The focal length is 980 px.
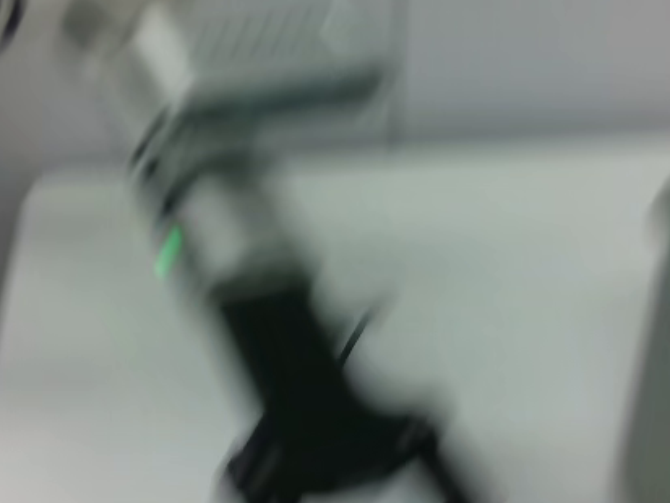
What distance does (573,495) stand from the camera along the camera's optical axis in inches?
21.58

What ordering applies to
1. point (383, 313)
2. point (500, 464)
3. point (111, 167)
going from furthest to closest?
point (111, 167)
point (383, 313)
point (500, 464)

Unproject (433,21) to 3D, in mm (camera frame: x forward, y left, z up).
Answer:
(759, -75, 175)

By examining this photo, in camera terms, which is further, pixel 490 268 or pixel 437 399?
pixel 490 268

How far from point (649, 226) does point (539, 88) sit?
0.463 feet

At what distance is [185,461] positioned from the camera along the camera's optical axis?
56.6cm

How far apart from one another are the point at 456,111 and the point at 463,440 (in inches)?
12.71

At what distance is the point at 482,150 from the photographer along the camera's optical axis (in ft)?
2.751

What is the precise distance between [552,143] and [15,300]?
0.453 m

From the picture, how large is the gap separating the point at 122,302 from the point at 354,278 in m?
0.164

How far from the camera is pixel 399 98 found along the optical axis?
2.616ft

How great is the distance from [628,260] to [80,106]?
425 mm

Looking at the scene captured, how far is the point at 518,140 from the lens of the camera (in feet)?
2.726

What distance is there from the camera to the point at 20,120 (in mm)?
753

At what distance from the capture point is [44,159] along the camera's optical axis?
2.546 feet

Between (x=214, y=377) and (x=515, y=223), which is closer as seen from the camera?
(x=214, y=377)

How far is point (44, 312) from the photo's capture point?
673 mm

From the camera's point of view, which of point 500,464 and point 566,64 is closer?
point 500,464

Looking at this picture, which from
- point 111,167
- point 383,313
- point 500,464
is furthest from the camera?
point 111,167

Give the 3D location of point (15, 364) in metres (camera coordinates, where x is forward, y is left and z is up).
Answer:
(0.633, 0.207, -0.073)

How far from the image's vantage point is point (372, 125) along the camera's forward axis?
812 millimetres

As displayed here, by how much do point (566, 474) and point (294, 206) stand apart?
316 mm

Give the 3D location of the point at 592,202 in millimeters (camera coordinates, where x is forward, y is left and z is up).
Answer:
(788, -204, 39)
